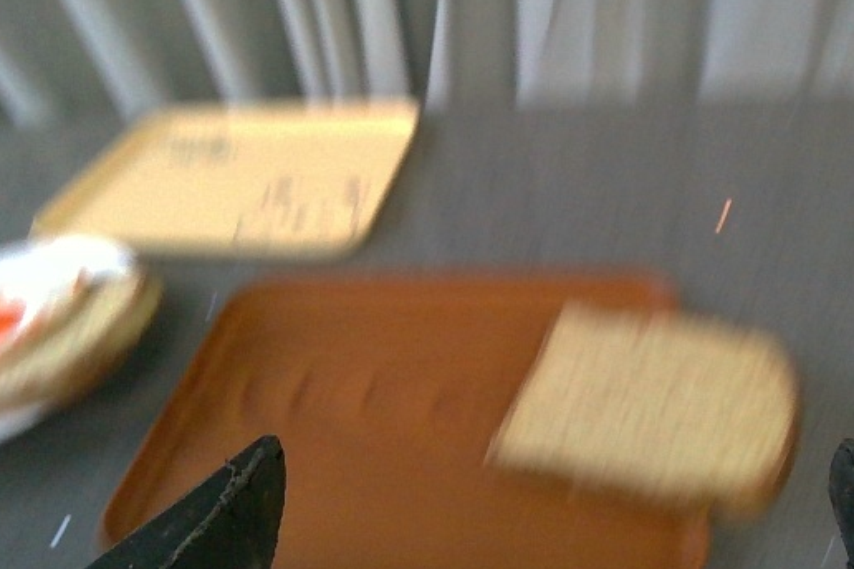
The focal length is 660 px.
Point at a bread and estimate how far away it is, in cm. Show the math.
Pixel: (666, 409)
Endpoints: (530, 374), (793, 439)
Size in pixels = sqrt((793 - 530)**2 + (439 - 374)**2) = 271 px
Real size ~ 13.3 cm
Distance = focal length * real size / size in pixels = 660 * 13.3 / 271 = 32.4 cm
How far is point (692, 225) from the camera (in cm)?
46.6
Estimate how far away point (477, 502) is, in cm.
32.9
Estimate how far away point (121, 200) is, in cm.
57.4
